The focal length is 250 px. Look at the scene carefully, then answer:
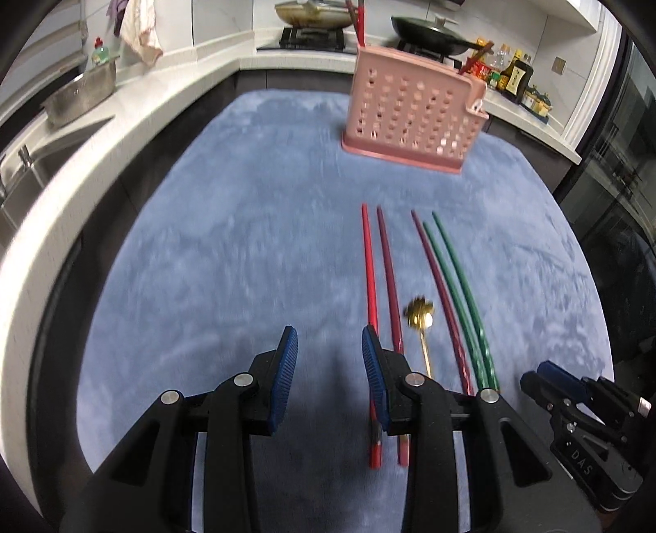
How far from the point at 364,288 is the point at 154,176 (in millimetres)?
385

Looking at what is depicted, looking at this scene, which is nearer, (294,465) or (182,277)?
(294,465)

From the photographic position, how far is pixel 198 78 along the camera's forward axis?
1.165 feet

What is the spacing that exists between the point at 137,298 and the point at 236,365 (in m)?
0.117

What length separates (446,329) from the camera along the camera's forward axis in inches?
7.78

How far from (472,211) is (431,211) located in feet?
0.227

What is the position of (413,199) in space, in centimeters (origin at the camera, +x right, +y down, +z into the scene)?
(9.9, -7.8, 27.9)

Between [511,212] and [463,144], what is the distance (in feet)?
0.413

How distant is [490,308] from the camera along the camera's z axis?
0.213m

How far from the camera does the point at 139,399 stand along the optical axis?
0.447 ft

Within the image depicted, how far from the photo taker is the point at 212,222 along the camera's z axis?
23.2cm

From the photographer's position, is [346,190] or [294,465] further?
[346,190]

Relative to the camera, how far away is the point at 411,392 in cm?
7.1

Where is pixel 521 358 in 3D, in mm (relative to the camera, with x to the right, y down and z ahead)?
(193, 92, 185)

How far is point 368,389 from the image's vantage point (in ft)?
0.548

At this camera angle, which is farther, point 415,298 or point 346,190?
point 346,190

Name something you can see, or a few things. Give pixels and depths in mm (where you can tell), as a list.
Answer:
- pink perforated utensil basket [414, 109]: 250 mm
- gold flower-bowled spoon [420, 320]: 192 mm
- white counter [122, 122]
- steel bowl [82, 96]

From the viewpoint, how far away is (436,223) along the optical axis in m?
0.263
